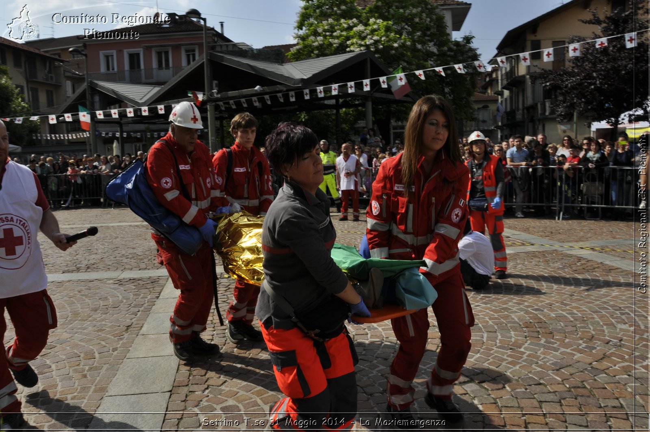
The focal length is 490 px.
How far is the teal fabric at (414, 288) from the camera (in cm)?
267.0
